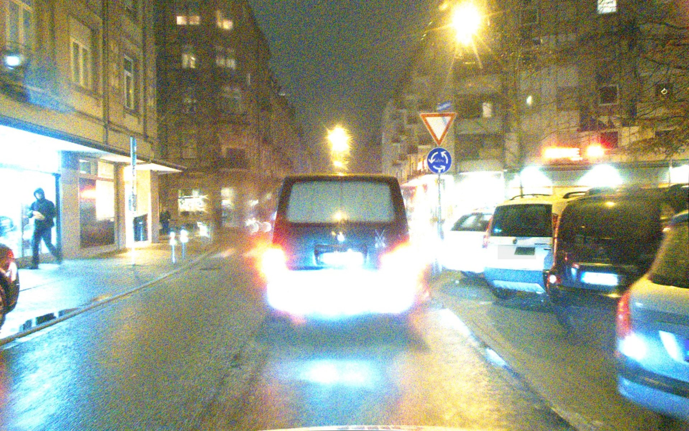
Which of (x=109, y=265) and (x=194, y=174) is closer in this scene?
(x=109, y=265)

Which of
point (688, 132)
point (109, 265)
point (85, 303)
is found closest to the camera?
point (85, 303)

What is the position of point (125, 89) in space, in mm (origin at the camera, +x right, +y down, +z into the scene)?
(-8489, -4420, 21878)

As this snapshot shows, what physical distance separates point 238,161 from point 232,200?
316cm

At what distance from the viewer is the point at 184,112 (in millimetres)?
46796

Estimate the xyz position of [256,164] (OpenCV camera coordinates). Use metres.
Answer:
(-9.17, -4.42, 56.67)

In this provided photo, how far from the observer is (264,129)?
2494 inches

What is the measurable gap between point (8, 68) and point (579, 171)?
33.0m

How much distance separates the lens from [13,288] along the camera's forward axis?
6.93m

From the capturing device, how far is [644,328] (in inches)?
147

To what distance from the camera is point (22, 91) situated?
1411 centimetres

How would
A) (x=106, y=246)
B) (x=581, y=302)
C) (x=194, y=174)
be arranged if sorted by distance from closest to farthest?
(x=581, y=302), (x=106, y=246), (x=194, y=174)

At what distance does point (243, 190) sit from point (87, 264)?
33.7 m

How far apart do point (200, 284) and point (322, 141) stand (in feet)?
19.8

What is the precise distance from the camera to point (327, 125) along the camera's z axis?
6933 mm

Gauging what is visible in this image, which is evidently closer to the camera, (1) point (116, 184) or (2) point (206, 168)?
(1) point (116, 184)

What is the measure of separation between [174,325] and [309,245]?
2286 mm

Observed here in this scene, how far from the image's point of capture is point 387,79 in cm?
1322

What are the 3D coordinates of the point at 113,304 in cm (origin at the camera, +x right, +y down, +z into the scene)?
(-383, 143, 936)

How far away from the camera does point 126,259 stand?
54.7ft

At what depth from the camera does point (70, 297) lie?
33.2ft

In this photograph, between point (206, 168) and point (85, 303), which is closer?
point (85, 303)

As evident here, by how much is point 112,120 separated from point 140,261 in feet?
21.7
